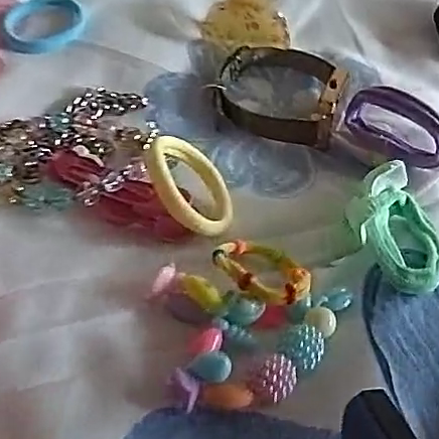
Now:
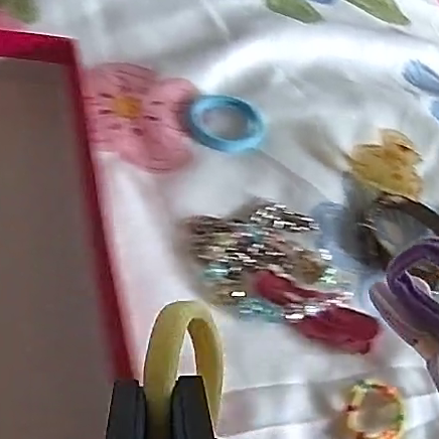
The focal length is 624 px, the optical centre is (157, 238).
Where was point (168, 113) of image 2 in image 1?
out of view
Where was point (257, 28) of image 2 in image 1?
out of view
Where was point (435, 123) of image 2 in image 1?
out of view
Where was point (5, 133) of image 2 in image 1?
out of view
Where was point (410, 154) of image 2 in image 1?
out of view
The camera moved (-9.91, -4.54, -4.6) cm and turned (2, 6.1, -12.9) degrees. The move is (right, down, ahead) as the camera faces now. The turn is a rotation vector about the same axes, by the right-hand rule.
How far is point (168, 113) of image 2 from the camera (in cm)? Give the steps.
Same point in image 1: out of view, so can't triangulate
Depth by eye ~ 32.7 cm
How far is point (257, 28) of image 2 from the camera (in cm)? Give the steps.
Same point in image 1: out of view, so can't triangulate
Depth by eye ~ 39.6 cm
